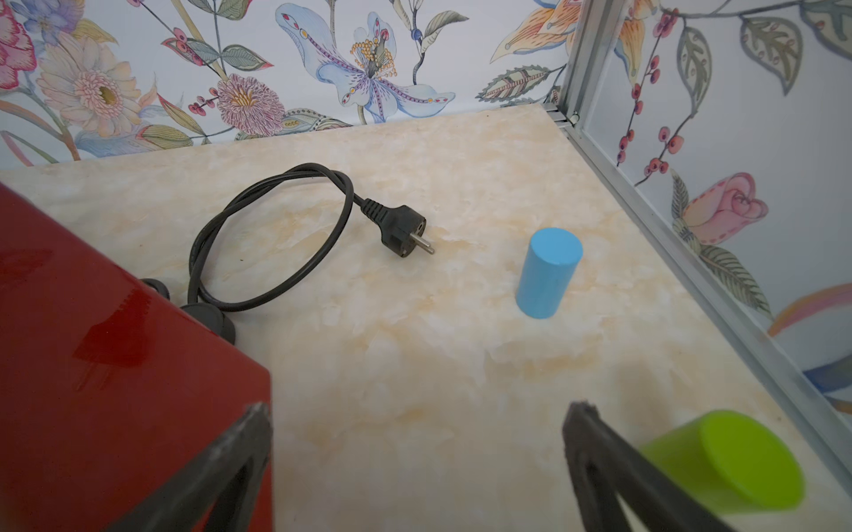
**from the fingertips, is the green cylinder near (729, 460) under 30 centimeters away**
Yes.

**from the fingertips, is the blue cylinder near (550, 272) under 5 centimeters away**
No.

